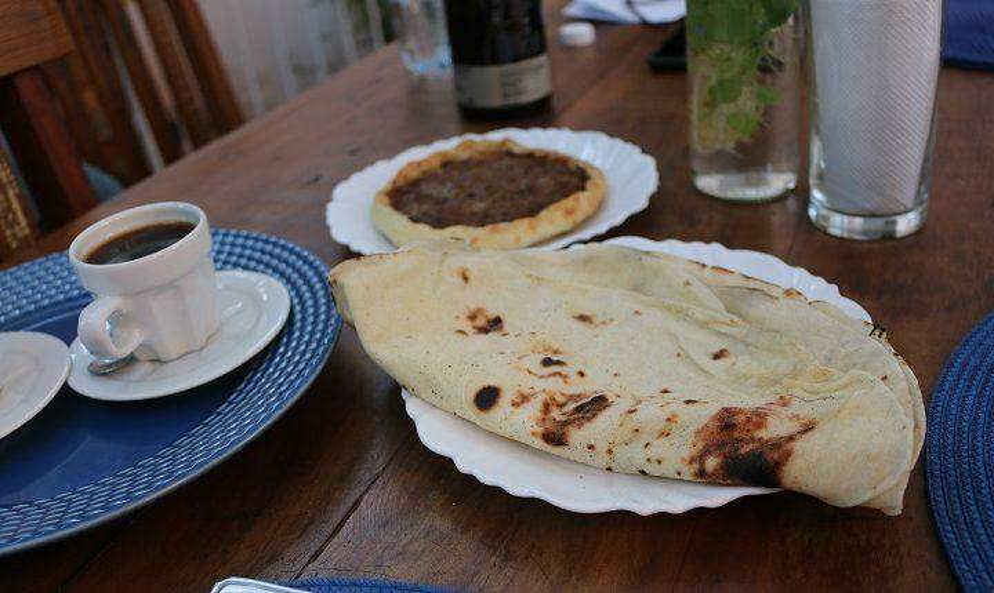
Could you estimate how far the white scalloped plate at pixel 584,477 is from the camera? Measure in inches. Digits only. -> 20.6
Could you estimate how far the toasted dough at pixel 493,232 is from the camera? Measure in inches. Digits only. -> 28.7
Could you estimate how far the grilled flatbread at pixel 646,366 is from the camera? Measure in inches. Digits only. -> 21.7
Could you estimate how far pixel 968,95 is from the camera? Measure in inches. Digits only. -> 34.1
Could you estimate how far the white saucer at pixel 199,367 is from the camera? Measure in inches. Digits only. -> 24.8
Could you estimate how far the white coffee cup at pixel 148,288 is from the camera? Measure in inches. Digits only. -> 24.6
